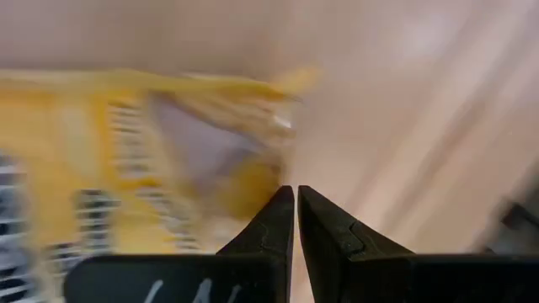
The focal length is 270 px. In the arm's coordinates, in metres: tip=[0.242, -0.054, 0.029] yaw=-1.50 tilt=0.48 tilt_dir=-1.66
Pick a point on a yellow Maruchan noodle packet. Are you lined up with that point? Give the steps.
Yellow Maruchan noodle packet: at (141, 152)
Going straight down, the gripper lands at: (267, 174)
Gap right in the picture ~ -0.052 m
Gap up in the picture ~ 0.021 m
Picture right, in the arm's axes = (cos(yaw), sin(yaw)) = (cos(-1.50), sin(-1.50)) = (0.071, -0.997)
Picture up, in the arm's axes = (-sin(yaw), cos(yaw)) = (0.997, 0.071)
Move = gap right * picture right + gap up * picture up = -0.052 * (0.071, -0.997) + 0.021 * (0.997, 0.071) = (0.017, 0.053) m
New position = tip + move = (0.242, -0.054) + (0.017, 0.053) = (0.259, -0.001) m
Distance to move = sqrt(0.017**2 + 0.053**2) = 0.056 m
Lined up (within 0.02 m)? 0.056 >= 0.02, so no
